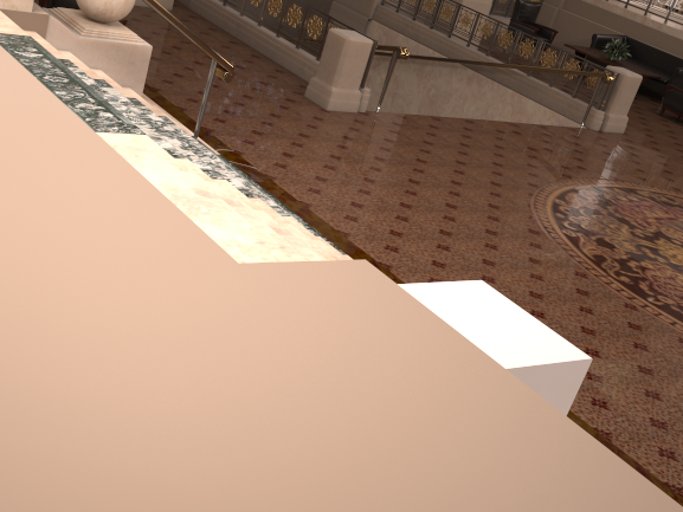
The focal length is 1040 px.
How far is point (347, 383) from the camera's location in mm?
3974

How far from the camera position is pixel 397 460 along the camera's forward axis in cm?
358

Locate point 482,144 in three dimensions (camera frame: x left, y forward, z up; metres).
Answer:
(-1.59, 12.11, 1.26)

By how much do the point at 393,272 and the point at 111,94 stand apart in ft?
7.97

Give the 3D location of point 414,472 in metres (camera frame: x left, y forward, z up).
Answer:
(-0.25, 3.55, -0.74)

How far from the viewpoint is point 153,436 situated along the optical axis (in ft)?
10.7

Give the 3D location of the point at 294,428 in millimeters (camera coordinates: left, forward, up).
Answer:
(163, 3570, -596)

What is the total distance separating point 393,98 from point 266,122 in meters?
7.34

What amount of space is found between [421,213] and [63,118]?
4145 millimetres

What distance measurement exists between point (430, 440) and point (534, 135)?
9983 mm

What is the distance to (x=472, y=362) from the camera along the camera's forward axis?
4478mm

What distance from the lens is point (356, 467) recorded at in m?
3.47

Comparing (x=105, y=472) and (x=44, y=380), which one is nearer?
(x=105, y=472)

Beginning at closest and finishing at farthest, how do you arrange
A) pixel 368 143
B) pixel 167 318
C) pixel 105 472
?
1. pixel 105 472
2. pixel 167 318
3. pixel 368 143

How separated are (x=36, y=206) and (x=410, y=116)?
818cm

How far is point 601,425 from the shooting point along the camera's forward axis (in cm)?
652

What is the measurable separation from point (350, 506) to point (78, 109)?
3.58 m

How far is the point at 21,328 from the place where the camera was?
363 centimetres

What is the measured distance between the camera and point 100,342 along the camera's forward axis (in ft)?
12.1

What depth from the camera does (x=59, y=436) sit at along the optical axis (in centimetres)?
312

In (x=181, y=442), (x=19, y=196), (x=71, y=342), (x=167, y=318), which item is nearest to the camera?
(x=181, y=442)

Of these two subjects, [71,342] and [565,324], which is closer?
[71,342]

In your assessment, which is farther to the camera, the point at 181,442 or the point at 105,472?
the point at 181,442
